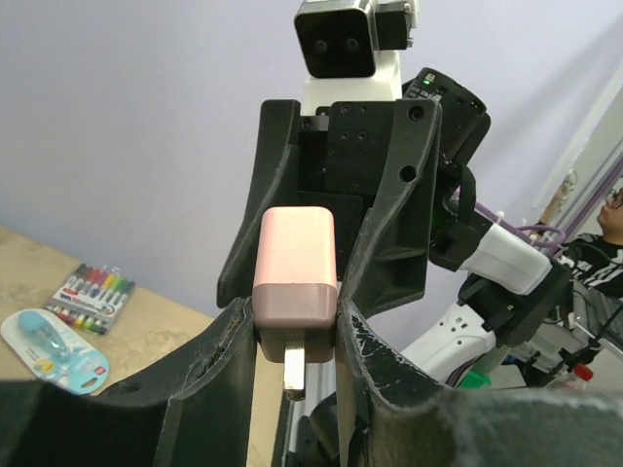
The real-world distance between point column 35, row 30 and point column 119, row 61 is approximately 14 centimetres.
In camera coordinates, point column 41, row 96 has a depth of 70 centimetres.
Of the two, point column 119, row 61 and point column 445, row 152, the one nearest the camera is point column 445, row 152.
In the depth comparison of point column 609, row 137 and point column 222, row 305, the closer one is point column 222, row 305.
The distance of point column 301, row 231 from point column 609, row 137 is about 77 centimetres.
The camera is separated from point column 301, row 231 by 14 centimetres.
